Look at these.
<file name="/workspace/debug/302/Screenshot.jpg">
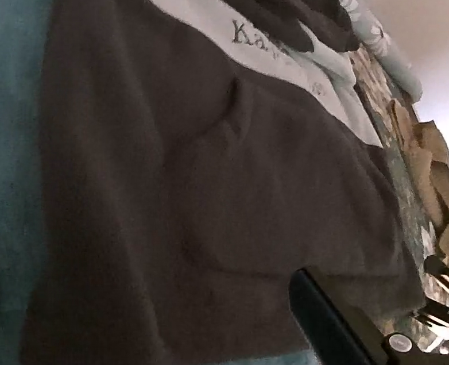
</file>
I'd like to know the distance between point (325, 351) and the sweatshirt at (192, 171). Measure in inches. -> 3.8 inches.
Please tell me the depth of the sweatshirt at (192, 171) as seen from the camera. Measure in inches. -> 6.2 inches.
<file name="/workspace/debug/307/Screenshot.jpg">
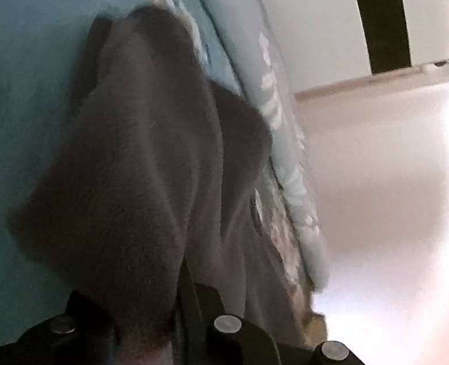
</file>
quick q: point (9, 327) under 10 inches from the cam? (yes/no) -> Yes.
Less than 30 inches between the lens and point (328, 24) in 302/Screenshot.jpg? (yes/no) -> Yes.
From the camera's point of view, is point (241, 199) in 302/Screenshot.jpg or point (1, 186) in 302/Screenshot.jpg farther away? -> Point (241, 199) in 302/Screenshot.jpg.
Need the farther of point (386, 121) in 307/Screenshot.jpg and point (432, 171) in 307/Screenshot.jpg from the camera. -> Point (386, 121) in 307/Screenshot.jpg.
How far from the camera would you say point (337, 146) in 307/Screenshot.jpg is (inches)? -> 131.1 inches.
